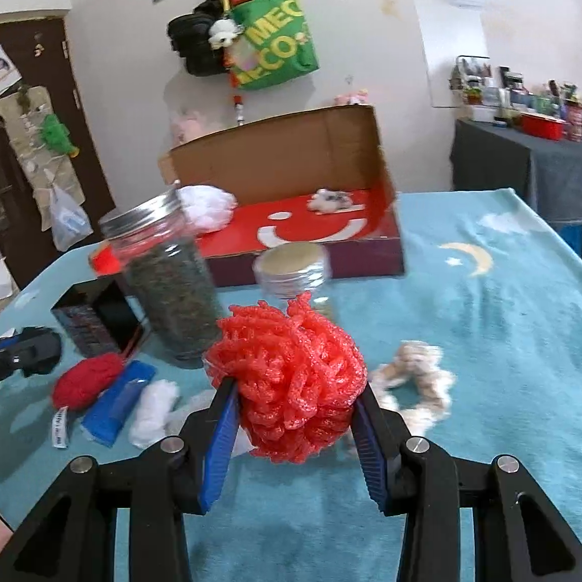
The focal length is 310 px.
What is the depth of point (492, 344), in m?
0.18
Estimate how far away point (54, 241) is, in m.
1.18
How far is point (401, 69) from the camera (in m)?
0.94
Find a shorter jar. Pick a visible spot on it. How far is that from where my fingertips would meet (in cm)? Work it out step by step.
Where the fingertips would meet: at (294, 391), depth ≈ 12.9 cm
Shorter jar: at (295, 271), depth ≈ 15.9 cm
Forward = object depth - fingertip depth = 15.9 - 12.9 = 3.0 cm
Right of the fingertips ≈ 0.1 cm
Down from the fingertips ≈ -5.4 cm
Straight-line distance = √(forward² + right² + down²) = √(3.0² + 0.1² + (-5.4)²) = 6.2 cm
